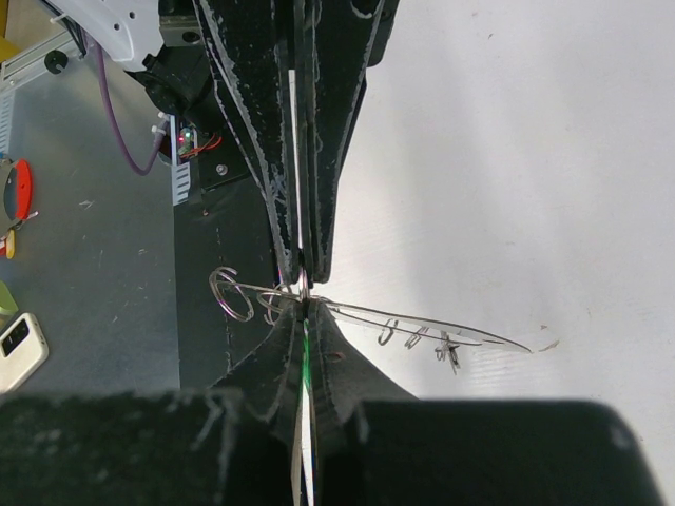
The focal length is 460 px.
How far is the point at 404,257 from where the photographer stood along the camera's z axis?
17.58 inches

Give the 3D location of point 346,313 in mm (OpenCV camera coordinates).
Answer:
(8, 60, 449)

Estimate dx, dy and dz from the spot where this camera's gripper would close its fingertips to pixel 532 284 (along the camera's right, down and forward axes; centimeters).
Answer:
(17.7, 0.8, 25.3)

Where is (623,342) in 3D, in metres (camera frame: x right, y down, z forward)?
(0.223, 0.070, 0.367)

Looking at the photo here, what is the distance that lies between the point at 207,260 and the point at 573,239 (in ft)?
1.23

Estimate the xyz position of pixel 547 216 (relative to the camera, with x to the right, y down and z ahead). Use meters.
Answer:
(0.185, -0.032, 0.413)

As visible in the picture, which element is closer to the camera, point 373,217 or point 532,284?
point 532,284

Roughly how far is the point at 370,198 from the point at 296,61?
0.37m

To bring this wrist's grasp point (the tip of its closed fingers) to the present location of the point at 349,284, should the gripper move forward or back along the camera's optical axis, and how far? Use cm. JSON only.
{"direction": "forward", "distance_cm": 30.9}

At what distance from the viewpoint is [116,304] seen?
1.823 feet

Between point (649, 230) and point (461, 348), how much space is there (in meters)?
0.18

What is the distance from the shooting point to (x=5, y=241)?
2.150 ft

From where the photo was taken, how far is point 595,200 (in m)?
0.40

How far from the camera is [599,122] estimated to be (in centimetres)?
42.2

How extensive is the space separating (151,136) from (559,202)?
1.696ft

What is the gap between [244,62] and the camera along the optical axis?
0.11 metres

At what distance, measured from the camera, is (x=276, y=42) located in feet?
0.36

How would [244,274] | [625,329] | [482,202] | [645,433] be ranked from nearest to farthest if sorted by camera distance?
[645,433], [625,329], [482,202], [244,274]

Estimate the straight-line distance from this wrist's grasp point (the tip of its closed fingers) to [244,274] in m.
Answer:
0.37

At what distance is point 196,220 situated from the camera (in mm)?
547

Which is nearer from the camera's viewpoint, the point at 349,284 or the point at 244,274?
the point at 349,284

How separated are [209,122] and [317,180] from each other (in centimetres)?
48.0

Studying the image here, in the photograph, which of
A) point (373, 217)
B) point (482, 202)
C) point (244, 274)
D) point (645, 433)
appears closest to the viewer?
point (645, 433)

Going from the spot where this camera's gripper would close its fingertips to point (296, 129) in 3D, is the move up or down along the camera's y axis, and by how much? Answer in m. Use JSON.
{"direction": "up", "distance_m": 0.052}

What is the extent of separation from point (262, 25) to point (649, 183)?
399 mm

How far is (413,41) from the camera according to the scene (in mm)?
517

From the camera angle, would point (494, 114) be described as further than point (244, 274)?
No
